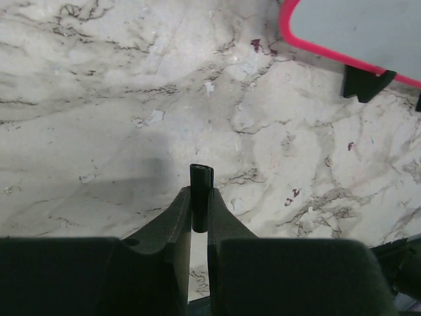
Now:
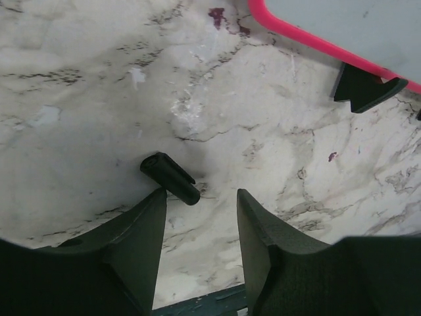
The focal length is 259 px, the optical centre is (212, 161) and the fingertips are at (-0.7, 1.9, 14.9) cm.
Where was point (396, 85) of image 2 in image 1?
[387, 76]
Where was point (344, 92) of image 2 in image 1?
[350, 88]
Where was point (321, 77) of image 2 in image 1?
[331, 80]
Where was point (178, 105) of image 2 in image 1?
[235, 106]
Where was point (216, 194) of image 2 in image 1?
[263, 179]
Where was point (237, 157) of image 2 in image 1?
[277, 147]
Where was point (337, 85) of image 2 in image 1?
[344, 86]
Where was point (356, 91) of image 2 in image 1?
[359, 86]
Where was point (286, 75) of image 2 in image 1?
[305, 81]
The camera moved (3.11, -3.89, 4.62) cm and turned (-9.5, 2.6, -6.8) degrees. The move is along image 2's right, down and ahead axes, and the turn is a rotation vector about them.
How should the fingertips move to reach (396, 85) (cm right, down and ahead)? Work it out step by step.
Match in image 1: (387, 76)
Lens distortion: small
With the camera's turn undone = (387, 76) rotated by (9.5, -2.6, 6.8) degrees = (392, 51)
Disparity in y = 51 - 85 = -34 px
Pixels from centre = 51 - 161 = -110 px
Depth = (focal length * move down - pixels from centre * move ahead) / disparity = (259 * (-3.89) - (-110) * 4.62) / (-34) = (-1007.51 - (-508.2)) / (-34) = -499.31 / (-34) = 14.7 cm
Right of the camera ≈ 10.6 cm
Down from the camera ≈ -4.4 cm
Offset = (right, down, depth) - fingertips = (10.6, -4.4, 14.7) - (-0.7, 1.9, 14.9) = (11.3, -6.3, -0.2) cm
Between the fingers? no
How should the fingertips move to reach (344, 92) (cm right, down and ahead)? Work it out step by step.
Match in image 1: (350, 88)
Lens distortion: small
With the camera's turn undone = (350, 88) rotated by (9.5, -2.6, 6.8) degrees = (353, 59)
Disparity in y = 59 - 92 = -33 px
Pixels from centre = 59 - 161 = -102 px
Depth = (focal length * move down - pixels from centre * move ahead) / disparity = (259 * (-3.89) - (-102) * 4.62) / (-33) = (-1007.51 - (-471.24)) / (-33) = -536.27 / (-33) = 16.3 cm
Right of the camera = (x - centre x) * depth / focal length = (344 - 212) * 16.3 / 259 = 8.3 cm
Down from the camera = (y - centre y) * depth / focal length = (92 - 161) * 16.3 / 259 = -4.3 cm
Offset = (right, down, depth) - fingertips = (8.3, -4.3, 16.3) - (-0.7, 1.9, 14.9) = (9.0, -6.2, 1.4) cm
Between the fingers? no
